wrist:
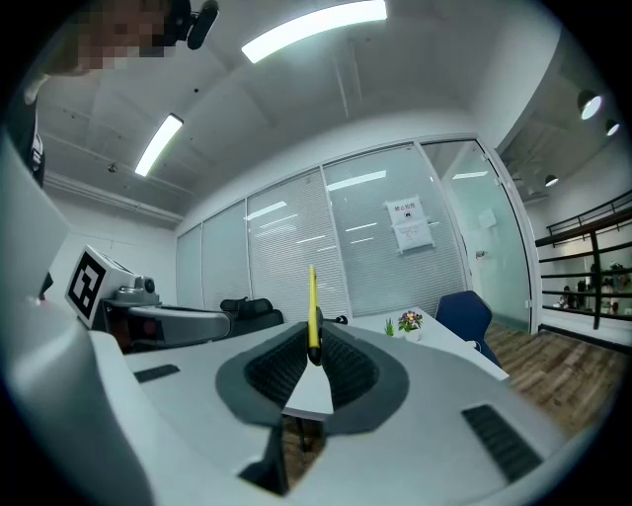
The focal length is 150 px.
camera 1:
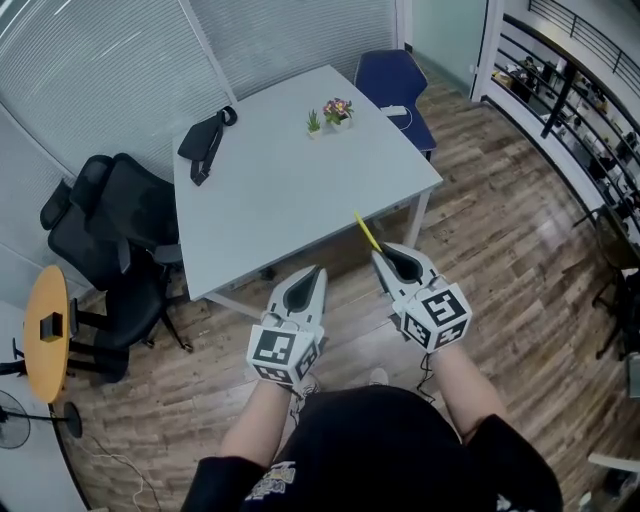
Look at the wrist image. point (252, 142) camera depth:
204 centimeters
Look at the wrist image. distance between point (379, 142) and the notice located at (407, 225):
98 centimeters
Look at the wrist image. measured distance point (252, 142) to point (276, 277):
222 centimeters
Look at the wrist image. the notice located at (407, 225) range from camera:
117 centimeters
